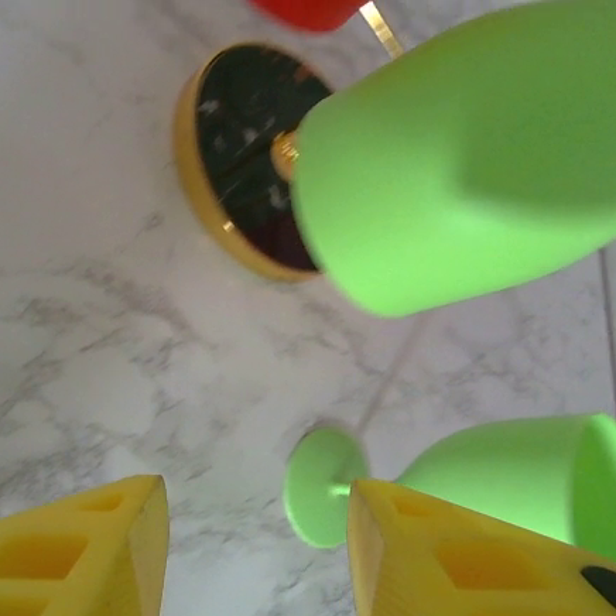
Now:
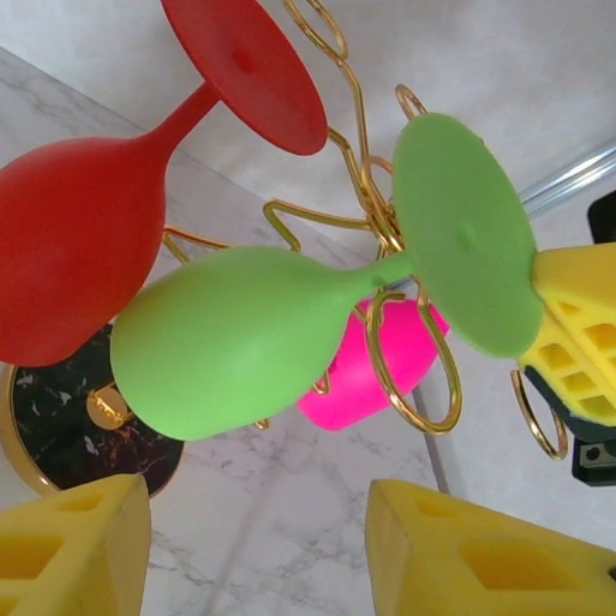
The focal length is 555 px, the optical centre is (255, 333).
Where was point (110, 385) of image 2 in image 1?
[296, 131]
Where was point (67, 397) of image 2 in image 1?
[252, 136]
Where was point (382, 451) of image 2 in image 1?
[557, 276]
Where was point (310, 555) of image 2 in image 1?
[477, 369]
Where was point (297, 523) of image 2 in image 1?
[467, 333]
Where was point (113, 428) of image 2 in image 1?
hidden
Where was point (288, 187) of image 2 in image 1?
out of view
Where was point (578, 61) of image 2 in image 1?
out of view
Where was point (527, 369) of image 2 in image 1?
out of view
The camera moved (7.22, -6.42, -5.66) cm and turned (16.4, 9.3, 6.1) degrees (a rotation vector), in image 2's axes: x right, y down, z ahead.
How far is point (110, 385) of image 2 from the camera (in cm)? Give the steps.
Match in image 1: (296, 131)
Lens distortion: small
With the camera's turn undone = (296, 131) rotated by (-16.4, -9.3, -6.1) degrees = (193, 299)
Disparity in y = 299 - 385 = -86 px
Pixels from centre = 299 - 333 = -34 px
Depth = (focal length * move down - pixels from centre * move ahead) / disparity = (555 * (-6.42) - (-34) * (-5.66)) / (-86) = (-3563.1 - 192.44) / (-86) = -3755.54 / (-86) = 43.7 cm
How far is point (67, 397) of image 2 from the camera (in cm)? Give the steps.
Match in image 1: (252, 136)
Lens distortion: small
With the camera's turn undone = (252, 136) rotated by (-16.4, -9.3, -6.1) degrees = (151, 307)
Disparity in y = 307 - 397 = -90 px
Pixels from centre = 307 - 333 = -26 px
Depth = (focal length * move down - pixels from centre * move ahead) / disparity = (555 * (-6.42) - (-26) * (-5.66)) / (-90) = (-3563.1 - 147.16) / (-90) = -3710.26 / (-90) = 41.2 cm
